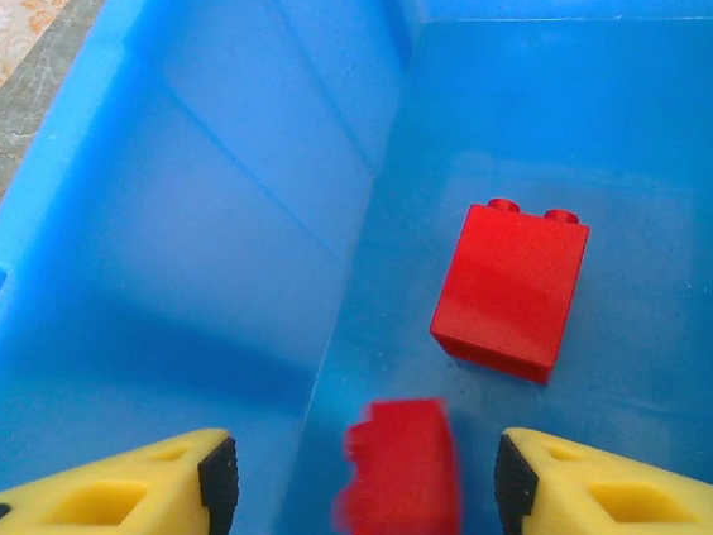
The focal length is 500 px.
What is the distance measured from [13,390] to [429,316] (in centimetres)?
11.6

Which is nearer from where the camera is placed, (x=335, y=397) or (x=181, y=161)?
(x=181, y=161)

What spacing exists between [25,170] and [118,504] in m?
0.052

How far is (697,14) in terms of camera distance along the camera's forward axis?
16.3 centimetres

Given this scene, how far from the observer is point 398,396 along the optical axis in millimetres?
156

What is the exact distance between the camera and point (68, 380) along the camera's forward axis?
3.17 inches

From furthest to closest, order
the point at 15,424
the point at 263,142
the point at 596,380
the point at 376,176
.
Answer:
the point at 376,176
the point at 596,380
the point at 263,142
the point at 15,424

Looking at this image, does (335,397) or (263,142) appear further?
(335,397)

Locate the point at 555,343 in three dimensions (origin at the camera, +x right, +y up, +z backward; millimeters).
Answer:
(47, -18, -116)

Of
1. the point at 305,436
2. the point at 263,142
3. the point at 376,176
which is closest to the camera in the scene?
the point at 263,142

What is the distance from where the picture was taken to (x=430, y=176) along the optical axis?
0.178 meters

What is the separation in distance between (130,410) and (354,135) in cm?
10.6

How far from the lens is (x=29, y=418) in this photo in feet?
0.248

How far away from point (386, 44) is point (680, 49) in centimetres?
10.0

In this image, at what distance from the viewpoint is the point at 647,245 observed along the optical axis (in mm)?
147

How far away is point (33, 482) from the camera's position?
0.070 m

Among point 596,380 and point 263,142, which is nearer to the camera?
point 263,142

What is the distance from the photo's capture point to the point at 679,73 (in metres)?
0.161

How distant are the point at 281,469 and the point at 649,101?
0.168 metres

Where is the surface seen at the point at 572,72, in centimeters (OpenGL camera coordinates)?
(7.7, 6.9, -17.4)

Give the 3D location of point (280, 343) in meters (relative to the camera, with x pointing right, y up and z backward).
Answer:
(-0.022, -0.021, -0.140)

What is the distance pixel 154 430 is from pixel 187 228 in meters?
0.041

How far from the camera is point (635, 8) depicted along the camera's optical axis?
16.8 centimetres
